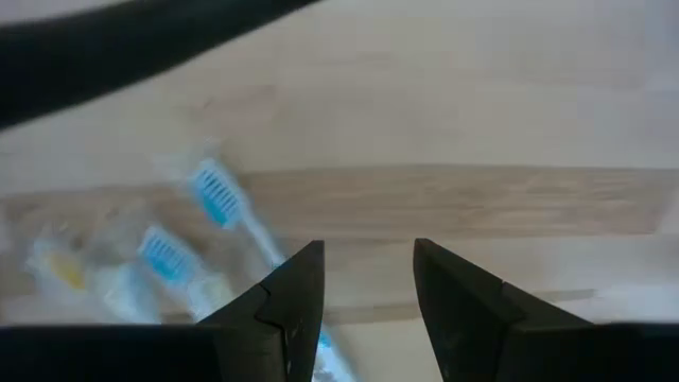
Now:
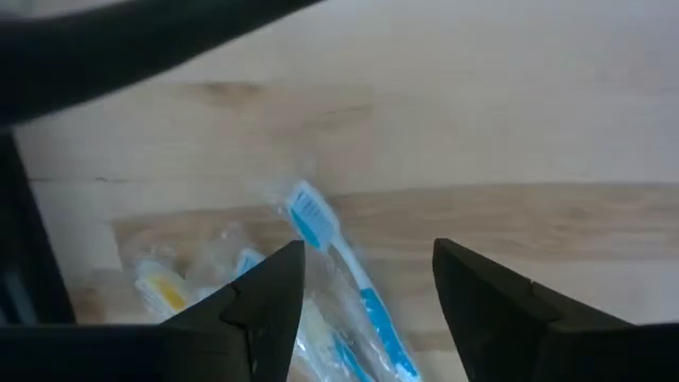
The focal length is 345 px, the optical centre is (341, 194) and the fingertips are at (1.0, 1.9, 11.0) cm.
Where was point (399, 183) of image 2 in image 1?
[305, 163]
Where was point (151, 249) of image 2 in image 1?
[44, 228]
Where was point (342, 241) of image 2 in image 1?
[252, 218]
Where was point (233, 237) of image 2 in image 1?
[134, 214]
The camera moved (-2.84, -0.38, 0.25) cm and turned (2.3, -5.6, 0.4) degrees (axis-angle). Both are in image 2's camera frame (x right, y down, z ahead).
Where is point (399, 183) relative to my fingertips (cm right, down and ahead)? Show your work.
Same point in image 1: (305, 163)
Lens distortion: small
With the camera's turn undone = (305, 163) rotated by (-2.3, 5.6, -0.4) degrees = (339, 177)
Parallax in x = 339 − 399 = -60 px
Pixels from centre = 339 − 341 = -2 px
Depth = (focal length × move right − pixels from centre × move ahead) / parallax = (345 × (-2.84) − (-2) × 0.25) / (-60) = (-979.8 − (-0.5)) / (-60) = -979.3 / (-60) = 16.3 cm
Right of the camera = (x − centre x) × depth / focal length = (399 − 341) × 16.3 / 345 = 2.7 cm
Down from the camera = (y − centre y) × depth / focal length = (183 − 194) × 16.3 / 345 = -0.5 cm
From the fingertips = (right, down, depth) − fingertips = (2.7, -0.5, 16.3) − (1.0, 1.9, 11.0) = (1.7, -2.4, 5.3) cm
Would closing now pinch that exact spot? no
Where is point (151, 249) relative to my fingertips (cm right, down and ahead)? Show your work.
Same point in image 1: (44, 228)
Lens distortion: small
With the camera's turn undone = (44, 228) rotated by (-2.3, 5.6, -0.4) degrees = (97, 241)
Parallax in x = 97 − 151 = -54 px
Pixels from centre = 97 − 341 = -244 px
Depth = (focal length × move right − pixels from centre × move ahead) / parallax = (345 × (-2.84) − (-244) × 0.25) / (-54) = (-979.8 − (-61)) / (-54) = -918.8 / (-54) = 17.0 cm
Right of the camera ≈ -9.5 cm
Down from the camera ≈ 2.8 cm
From the fingertips = (right, down, depth) − fingertips = (-9.5, 2.8, 17.0) − (1.0, 1.9, 11.0) = (-10.5, 0.9, 6.0) cm
Would closing now pinch that exact spot? no
